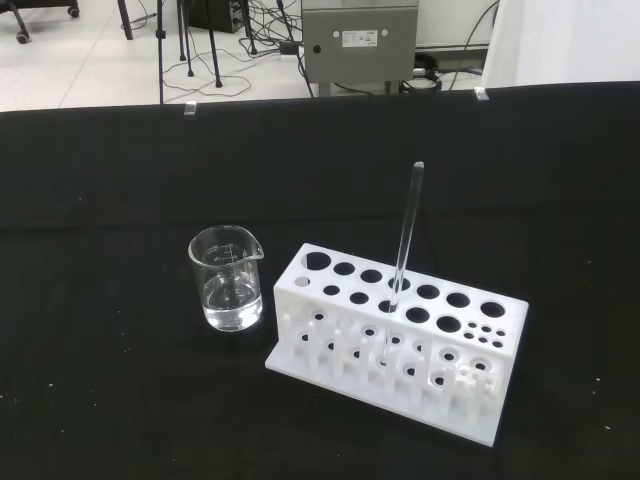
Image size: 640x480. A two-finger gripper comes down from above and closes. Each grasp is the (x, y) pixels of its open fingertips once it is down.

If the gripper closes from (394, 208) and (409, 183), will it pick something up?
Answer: Yes

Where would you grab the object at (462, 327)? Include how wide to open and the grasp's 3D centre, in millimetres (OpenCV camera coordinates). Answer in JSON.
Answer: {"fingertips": [[400, 218], [430, 156]], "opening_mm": 90, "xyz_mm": [74, -44, 483]}

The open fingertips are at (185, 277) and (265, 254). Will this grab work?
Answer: Yes

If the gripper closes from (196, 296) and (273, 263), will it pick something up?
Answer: Yes

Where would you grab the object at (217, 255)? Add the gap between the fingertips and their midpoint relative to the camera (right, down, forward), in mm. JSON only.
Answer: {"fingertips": [[184, 273], [270, 258]], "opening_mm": 90, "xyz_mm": [-99, 26, 637]}

